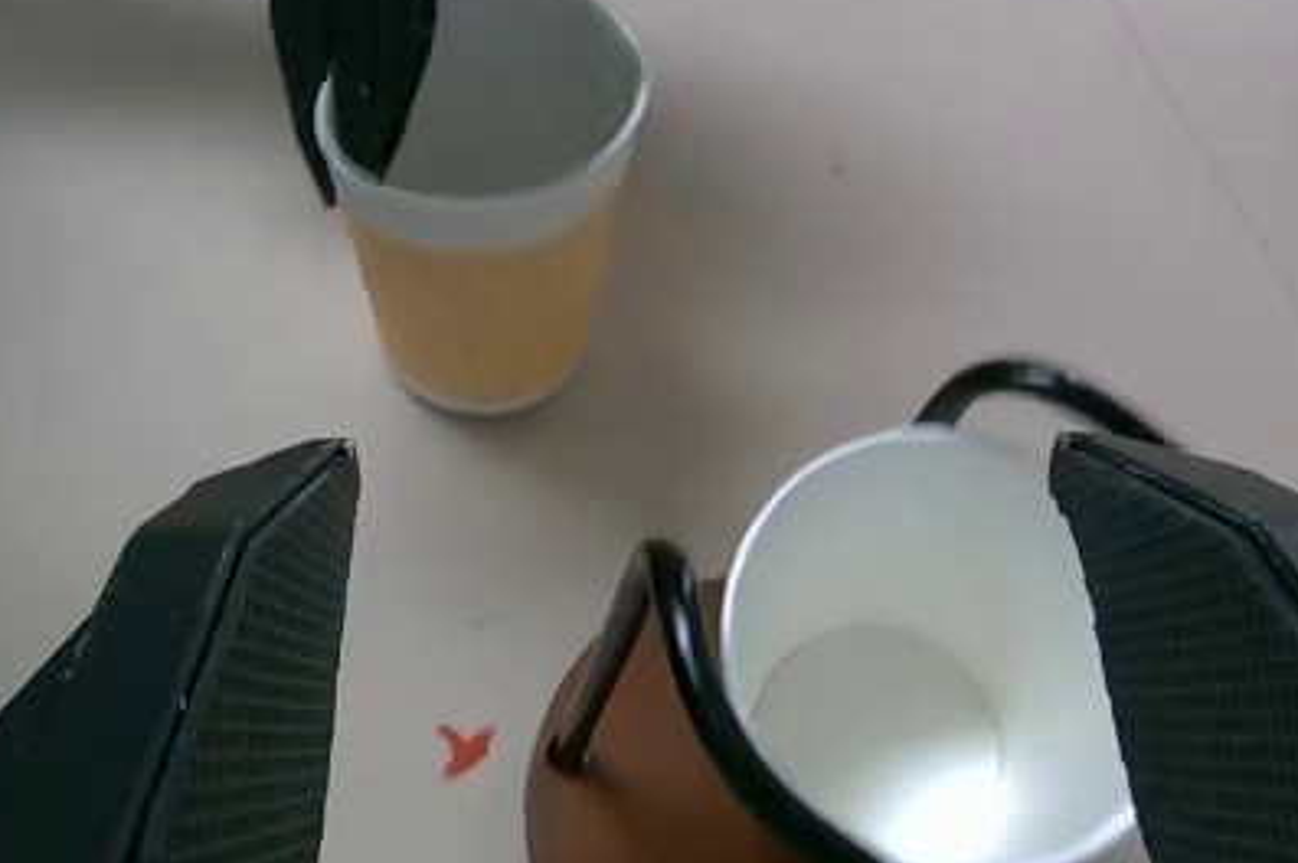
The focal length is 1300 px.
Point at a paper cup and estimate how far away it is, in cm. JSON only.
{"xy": [482, 236], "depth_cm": 25.9}
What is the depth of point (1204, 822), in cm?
8.0
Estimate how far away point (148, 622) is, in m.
0.07
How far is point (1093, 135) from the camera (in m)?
0.41
